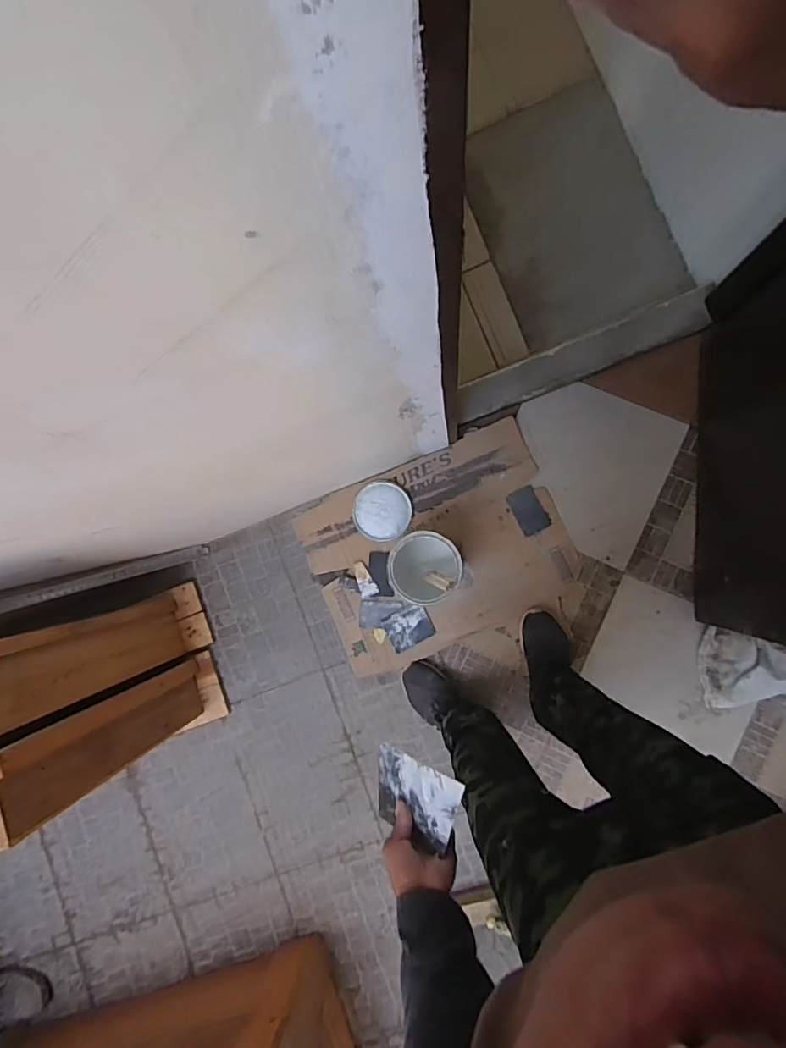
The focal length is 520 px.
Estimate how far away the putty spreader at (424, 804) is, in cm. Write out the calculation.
Edges: (378, 762), (461, 805)
Real size across the view ≈ 12.5 cm
Size in pixels = √((461 − 378)² + (805 − 762)²) = 93 px
Distance from the camera = focal length × real size / size in pixels = 520 × 12.5 / 93 = 69.9 cm
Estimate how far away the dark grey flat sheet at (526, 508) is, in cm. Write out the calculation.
Edges: (516, 490), (540, 532)
Real size across the view ≈ 12.4 cm
Size in pixels = √((540 − 516)² + (532 − 490)²) = 48 px
Distance from the camera = focal length × real size / size in pixels = 520 × 12.4 / 48 = 134.3 cm
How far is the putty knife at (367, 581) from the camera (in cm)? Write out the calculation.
Edges: (356, 563), (371, 598)
Real size across the view ≈ 10.5 cm
Size in pixels = √((371 − 356)² + (598 − 563)²) = 38 px
Distance from the camera = focal length × real size / size in pixels = 520 × 10.5 / 38 = 143.7 cm
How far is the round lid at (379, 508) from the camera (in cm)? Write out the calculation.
Edges: (383, 480), (383, 543)
Real size across the view ≈ 17.2 cm
Size in pixels = 543 − 480 = 63 px
Distance from the camera = focal length × real size / size in pixels = 520 × 17.2 / 63 = 142.0 cm
